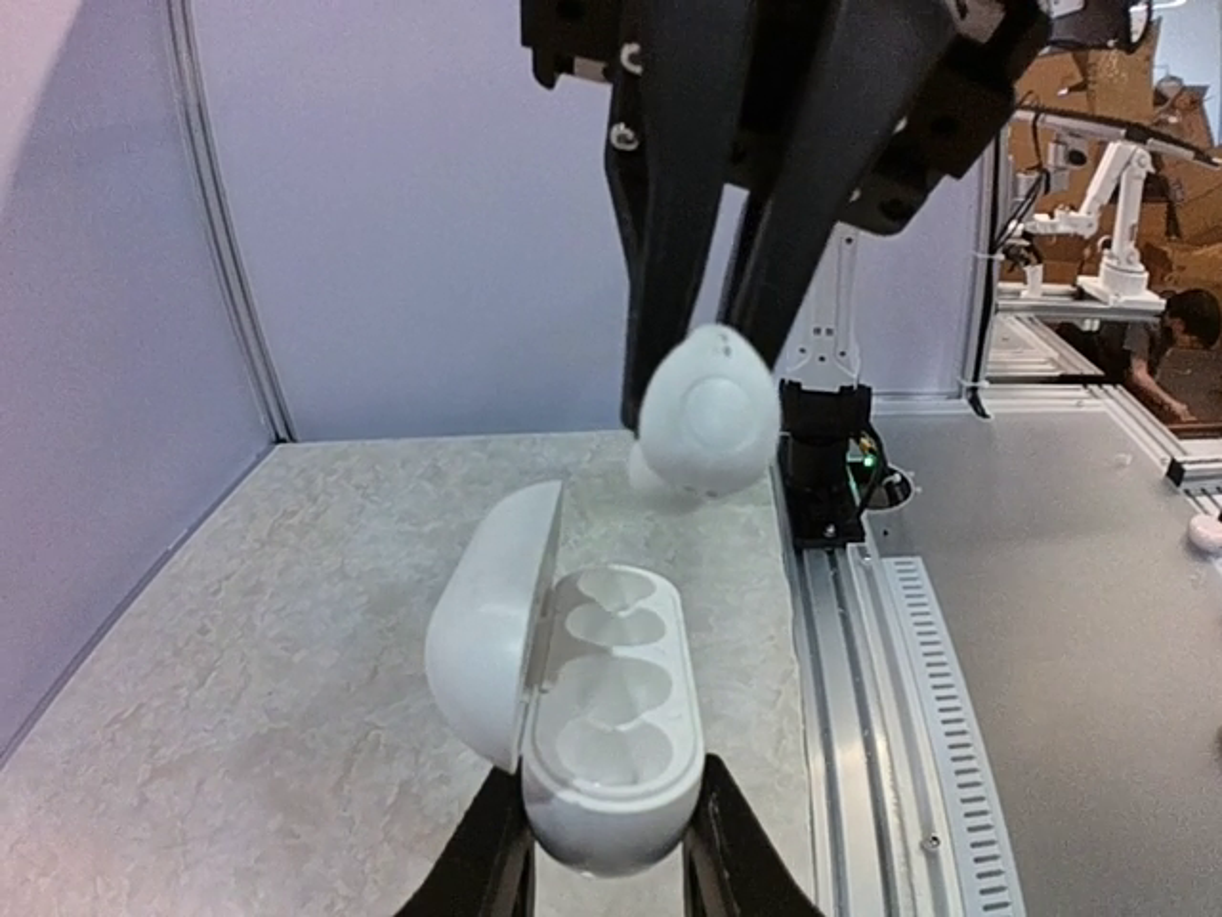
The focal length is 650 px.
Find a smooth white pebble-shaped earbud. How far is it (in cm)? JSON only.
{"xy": [707, 411], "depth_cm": 7.1}
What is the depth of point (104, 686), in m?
0.48
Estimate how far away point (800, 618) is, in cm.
50.6
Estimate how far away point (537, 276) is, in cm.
79.6
